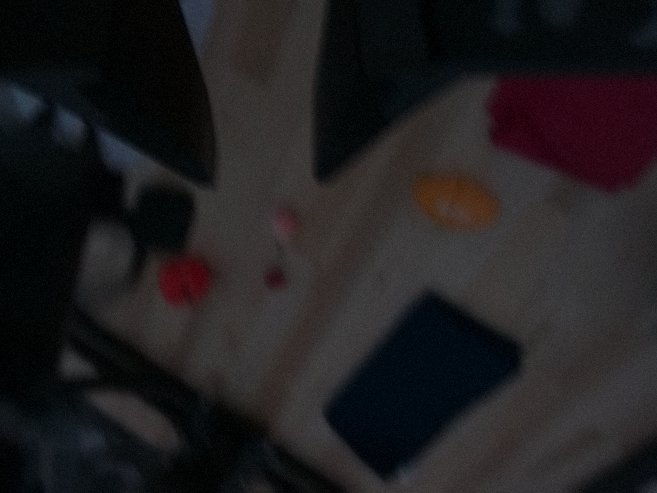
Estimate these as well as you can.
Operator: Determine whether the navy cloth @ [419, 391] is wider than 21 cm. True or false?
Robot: false
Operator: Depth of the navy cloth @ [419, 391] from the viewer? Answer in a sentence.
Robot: The depth at the navy cloth @ [419, 391] is 49.2 cm.
